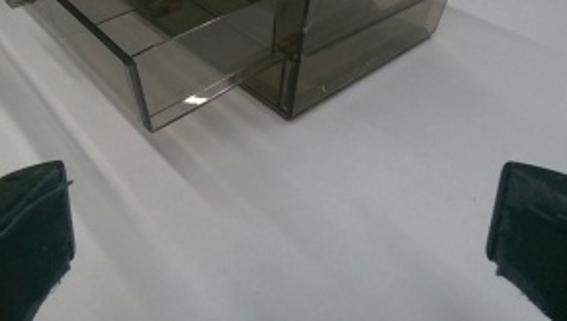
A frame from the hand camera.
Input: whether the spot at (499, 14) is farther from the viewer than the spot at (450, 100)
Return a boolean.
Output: True
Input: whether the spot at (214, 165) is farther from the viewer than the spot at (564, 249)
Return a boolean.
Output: True
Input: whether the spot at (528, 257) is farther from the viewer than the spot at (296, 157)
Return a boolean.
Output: False
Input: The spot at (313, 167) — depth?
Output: Around 0.186 m.
